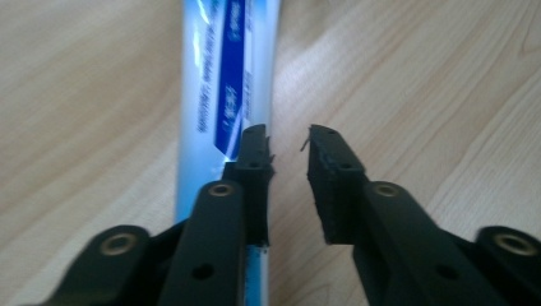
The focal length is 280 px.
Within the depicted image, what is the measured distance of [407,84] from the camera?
0.158 m

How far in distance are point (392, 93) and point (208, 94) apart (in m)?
0.102

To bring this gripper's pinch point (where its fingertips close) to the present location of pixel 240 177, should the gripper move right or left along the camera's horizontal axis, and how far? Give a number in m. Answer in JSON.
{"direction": "left", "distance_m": 0.019}

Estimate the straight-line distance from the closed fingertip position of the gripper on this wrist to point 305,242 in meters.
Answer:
0.048

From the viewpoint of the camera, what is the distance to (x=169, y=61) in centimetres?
15.1

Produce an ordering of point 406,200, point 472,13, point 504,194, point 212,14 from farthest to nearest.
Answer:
point 472,13 > point 504,194 > point 212,14 > point 406,200

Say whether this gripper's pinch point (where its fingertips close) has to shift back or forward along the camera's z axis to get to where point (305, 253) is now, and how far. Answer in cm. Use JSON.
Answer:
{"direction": "forward", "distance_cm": 2.1}

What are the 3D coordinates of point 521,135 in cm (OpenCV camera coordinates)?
(14.2, -1.0, 15.5)

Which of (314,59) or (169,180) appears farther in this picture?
(314,59)

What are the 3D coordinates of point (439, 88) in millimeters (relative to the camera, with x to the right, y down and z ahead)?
(97, -37, 159)

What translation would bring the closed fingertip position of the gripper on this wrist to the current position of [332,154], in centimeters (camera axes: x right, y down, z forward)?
(0.9, -0.1, -2.5)

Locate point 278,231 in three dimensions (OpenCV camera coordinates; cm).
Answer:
(0.4, 3.8, 13.4)

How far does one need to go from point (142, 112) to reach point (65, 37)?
6.2 centimetres

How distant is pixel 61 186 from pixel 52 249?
2.9cm

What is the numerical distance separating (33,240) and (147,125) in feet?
0.238

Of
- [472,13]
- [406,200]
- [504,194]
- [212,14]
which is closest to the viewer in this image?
[406,200]

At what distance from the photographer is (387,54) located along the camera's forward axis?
0.530ft

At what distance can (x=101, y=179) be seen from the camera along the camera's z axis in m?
0.134

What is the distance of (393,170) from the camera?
0.145 meters

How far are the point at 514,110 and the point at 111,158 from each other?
223 mm

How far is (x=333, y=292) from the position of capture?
129mm

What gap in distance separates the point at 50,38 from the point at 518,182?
0.265 metres

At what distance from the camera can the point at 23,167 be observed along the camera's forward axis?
13.3cm

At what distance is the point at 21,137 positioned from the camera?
0.136m

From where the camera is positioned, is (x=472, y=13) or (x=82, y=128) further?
(x=472, y=13)

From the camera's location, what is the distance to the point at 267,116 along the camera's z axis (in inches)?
5.52

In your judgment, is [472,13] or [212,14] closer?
[212,14]
